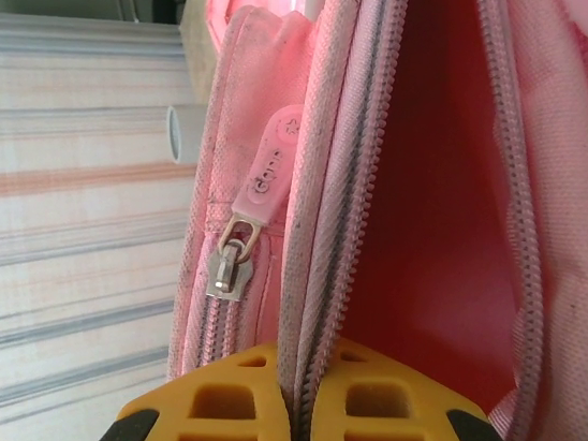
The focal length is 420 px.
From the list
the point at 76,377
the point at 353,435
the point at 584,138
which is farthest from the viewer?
the point at 76,377

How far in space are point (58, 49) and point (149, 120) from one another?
0.179 meters

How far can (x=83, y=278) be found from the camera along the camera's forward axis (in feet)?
2.144

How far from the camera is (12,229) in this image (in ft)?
2.066

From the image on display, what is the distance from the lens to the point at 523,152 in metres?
0.084

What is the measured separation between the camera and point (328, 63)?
0.244 ft

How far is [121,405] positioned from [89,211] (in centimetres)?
30.1

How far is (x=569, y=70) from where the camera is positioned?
0.271ft

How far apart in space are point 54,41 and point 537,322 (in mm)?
799

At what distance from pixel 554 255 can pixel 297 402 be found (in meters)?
0.059

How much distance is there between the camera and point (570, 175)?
81 millimetres

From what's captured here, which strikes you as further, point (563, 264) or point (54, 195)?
point (54, 195)

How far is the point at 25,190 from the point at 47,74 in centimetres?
19.6

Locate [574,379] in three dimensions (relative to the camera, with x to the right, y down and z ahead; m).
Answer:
(0.055, 0.031, 0.080)

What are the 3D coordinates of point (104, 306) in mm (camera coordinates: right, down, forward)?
(-293, 132, 656)

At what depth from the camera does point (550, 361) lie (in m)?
0.083

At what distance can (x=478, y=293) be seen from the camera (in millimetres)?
108

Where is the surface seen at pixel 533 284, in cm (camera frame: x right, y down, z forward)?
(4.8, 1.3, 8.3)

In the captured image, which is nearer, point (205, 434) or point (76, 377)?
point (205, 434)

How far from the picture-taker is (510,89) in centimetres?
8.4

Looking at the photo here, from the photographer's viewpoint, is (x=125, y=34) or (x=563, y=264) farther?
(x=125, y=34)

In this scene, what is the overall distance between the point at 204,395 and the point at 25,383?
0.673 meters

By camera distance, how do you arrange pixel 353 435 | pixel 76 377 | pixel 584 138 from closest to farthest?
pixel 353 435 → pixel 584 138 → pixel 76 377
